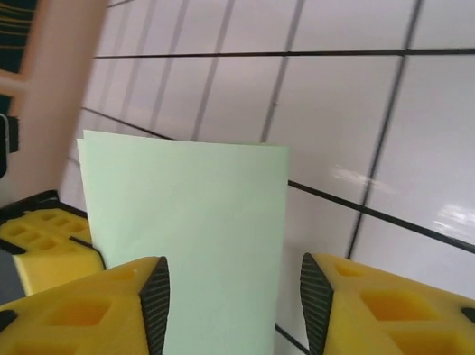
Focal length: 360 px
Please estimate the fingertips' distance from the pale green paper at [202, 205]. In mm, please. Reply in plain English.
I'd put it at 55 millimeters.
